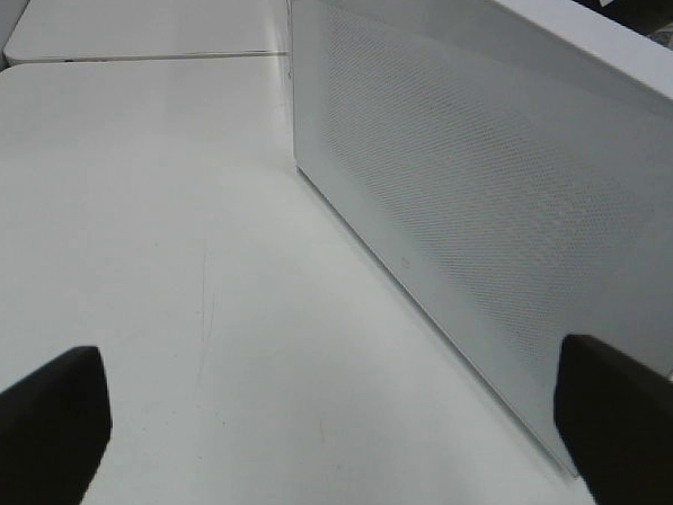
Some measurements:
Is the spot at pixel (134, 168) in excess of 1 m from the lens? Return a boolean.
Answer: false
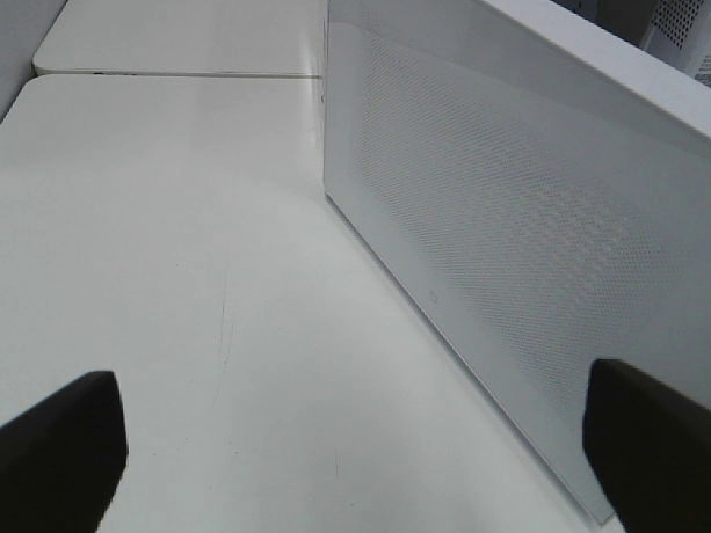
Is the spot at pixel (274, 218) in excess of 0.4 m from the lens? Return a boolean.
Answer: true
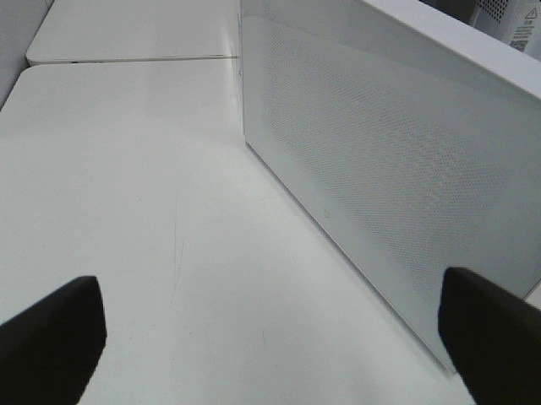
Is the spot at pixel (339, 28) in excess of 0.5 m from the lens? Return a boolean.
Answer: false
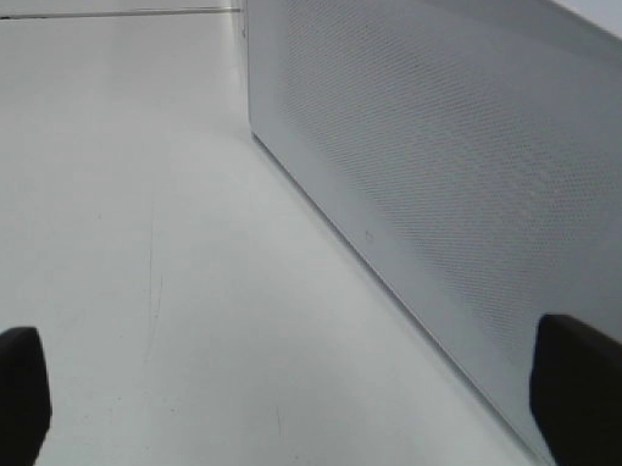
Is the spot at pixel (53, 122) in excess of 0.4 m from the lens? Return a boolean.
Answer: true
